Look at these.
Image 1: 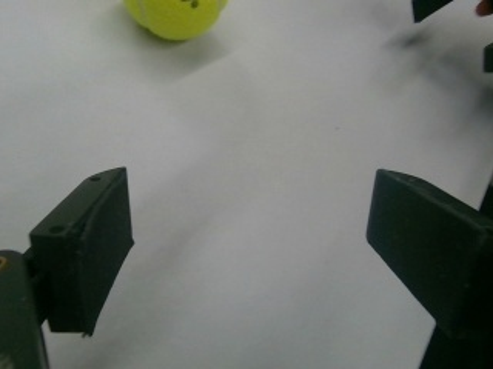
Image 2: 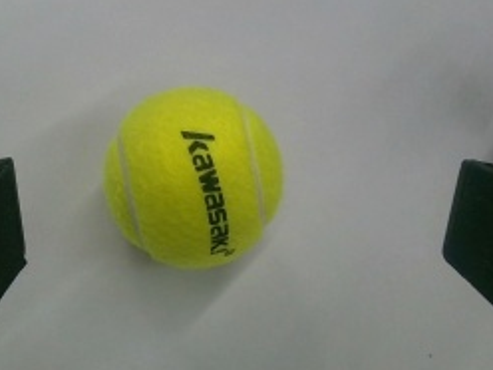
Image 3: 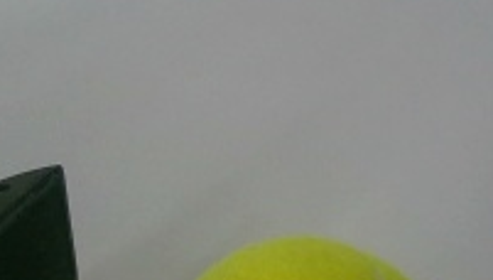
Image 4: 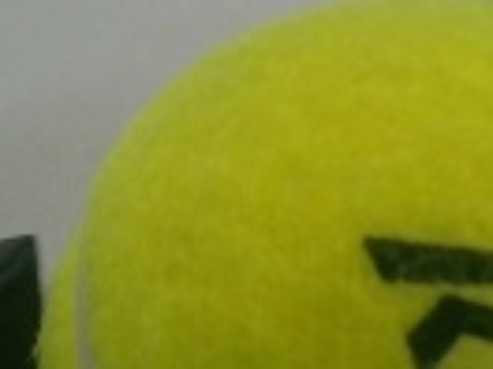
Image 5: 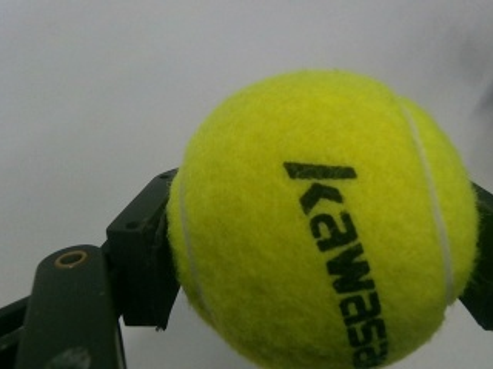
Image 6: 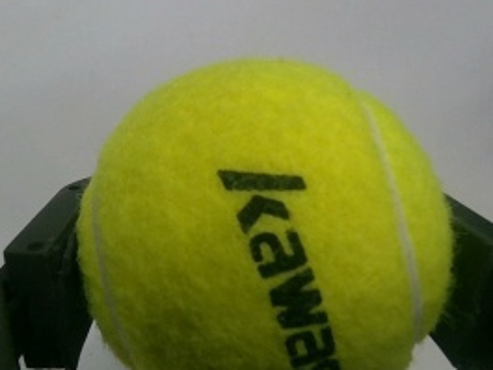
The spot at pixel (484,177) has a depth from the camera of 316 millimetres.
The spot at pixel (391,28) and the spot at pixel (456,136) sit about 99 millimetres from each other.
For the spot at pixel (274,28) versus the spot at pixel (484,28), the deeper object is the spot at pixel (484,28).
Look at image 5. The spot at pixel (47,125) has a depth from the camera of 174 millimetres.
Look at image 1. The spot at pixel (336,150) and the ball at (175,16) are 130 millimetres apart.
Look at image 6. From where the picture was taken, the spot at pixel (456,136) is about 320 millimetres away.
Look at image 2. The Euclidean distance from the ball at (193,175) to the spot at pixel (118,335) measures 75 millimetres.
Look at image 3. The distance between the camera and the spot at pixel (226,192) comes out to 176 millimetres.
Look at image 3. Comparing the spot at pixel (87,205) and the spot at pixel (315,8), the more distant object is the spot at pixel (315,8).
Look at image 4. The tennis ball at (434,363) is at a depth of 43 millimetres.
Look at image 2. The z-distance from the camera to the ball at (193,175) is 130 millimetres.
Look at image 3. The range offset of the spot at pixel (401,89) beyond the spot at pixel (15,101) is 29 millimetres.
